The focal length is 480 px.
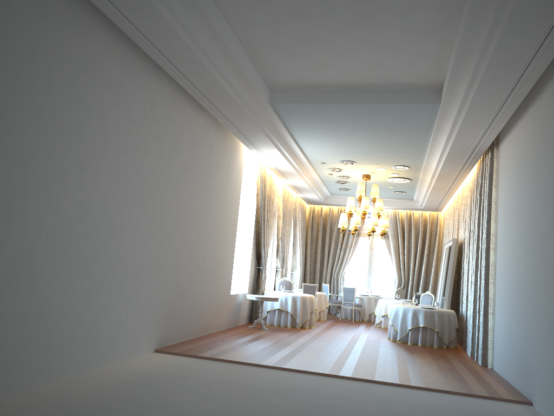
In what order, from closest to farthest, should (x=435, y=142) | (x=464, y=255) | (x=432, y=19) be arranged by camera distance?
(x=432, y=19) < (x=435, y=142) < (x=464, y=255)

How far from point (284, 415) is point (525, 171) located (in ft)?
16.8

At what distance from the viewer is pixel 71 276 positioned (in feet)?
17.8

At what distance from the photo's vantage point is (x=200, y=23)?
19.1 feet

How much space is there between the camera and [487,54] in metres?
5.63

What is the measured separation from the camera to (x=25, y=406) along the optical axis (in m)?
4.35

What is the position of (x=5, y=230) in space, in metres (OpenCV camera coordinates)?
(-2.53, 0.21, 4.47)

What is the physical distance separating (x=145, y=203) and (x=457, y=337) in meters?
8.89

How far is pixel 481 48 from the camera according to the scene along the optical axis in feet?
18.2

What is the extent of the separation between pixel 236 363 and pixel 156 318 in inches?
56.8

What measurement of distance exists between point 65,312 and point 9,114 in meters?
2.23

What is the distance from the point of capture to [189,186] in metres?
8.38

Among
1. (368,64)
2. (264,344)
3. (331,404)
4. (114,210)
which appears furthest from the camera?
(264,344)

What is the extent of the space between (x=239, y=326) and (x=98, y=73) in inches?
291

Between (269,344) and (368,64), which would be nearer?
(368,64)

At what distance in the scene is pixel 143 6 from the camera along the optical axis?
5.17 metres

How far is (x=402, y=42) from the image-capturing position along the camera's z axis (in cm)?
644

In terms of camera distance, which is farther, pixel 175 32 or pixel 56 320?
pixel 175 32

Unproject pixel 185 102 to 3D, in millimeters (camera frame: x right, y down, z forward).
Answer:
(-1537, -1764, 8042)

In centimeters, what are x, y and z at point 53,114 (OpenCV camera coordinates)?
(-233, -98, 500)

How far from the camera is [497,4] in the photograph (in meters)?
4.74

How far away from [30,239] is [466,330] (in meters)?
9.55

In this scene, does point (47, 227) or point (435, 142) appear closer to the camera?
point (47, 227)
